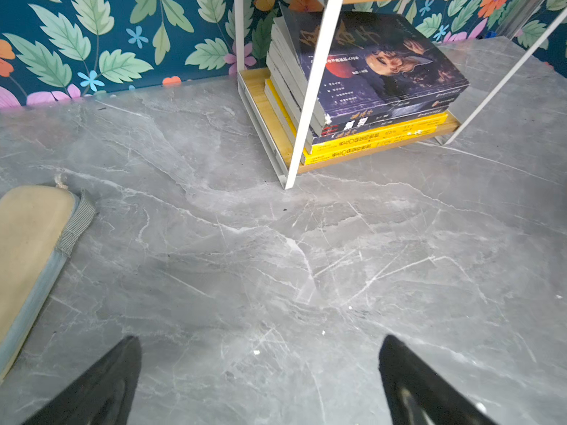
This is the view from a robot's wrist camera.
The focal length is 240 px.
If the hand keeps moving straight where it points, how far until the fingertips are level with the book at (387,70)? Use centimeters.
Approximately 27.3 centimeters
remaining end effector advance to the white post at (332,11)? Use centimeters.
Approximately 13.1 centimeters
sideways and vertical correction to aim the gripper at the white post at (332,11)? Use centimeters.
Right by 4.8 centimeters / up by 12.5 centimeters
